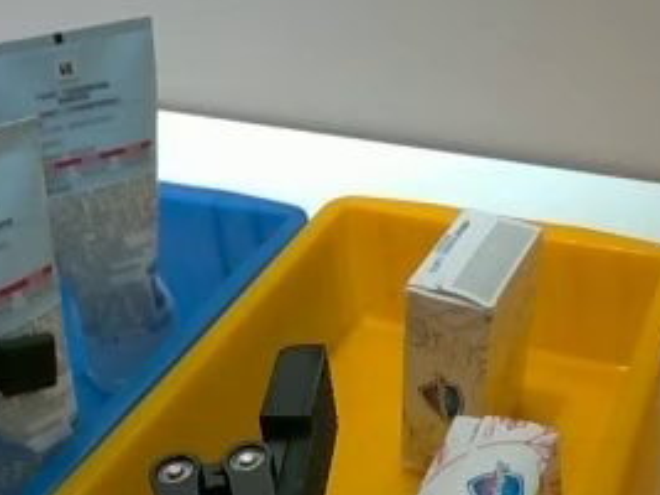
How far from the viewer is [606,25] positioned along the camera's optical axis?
21.27 inches

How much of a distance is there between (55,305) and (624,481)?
20.9 centimetres

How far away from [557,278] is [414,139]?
0.799 feet

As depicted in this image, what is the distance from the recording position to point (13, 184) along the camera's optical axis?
337mm

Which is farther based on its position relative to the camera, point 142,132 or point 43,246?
point 142,132

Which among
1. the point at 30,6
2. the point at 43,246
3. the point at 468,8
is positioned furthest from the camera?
the point at 30,6

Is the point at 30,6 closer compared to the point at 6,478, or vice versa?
the point at 6,478

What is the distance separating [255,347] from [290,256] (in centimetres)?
4.6

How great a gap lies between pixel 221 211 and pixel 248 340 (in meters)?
0.10

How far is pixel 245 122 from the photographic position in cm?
72.1

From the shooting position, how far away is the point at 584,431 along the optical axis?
1.380 feet

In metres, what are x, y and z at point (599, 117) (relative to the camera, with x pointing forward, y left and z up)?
(0.574, -0.163, 0.079)

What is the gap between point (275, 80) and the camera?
27.13 inches

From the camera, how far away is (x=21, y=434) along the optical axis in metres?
0.36

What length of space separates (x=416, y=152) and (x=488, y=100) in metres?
0.07

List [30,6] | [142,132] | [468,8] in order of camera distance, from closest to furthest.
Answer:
[142,132] → [468,8] → [30,6]

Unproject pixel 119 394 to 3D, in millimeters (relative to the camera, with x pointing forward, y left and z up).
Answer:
(384, 77, -55)

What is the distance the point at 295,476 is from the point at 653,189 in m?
0.47

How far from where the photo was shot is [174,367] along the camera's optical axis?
0.40 metres

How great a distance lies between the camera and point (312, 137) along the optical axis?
695 mm

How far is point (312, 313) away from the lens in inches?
18.20

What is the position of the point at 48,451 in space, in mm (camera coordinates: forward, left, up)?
(377, 101, -75)

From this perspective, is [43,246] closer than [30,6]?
Yes
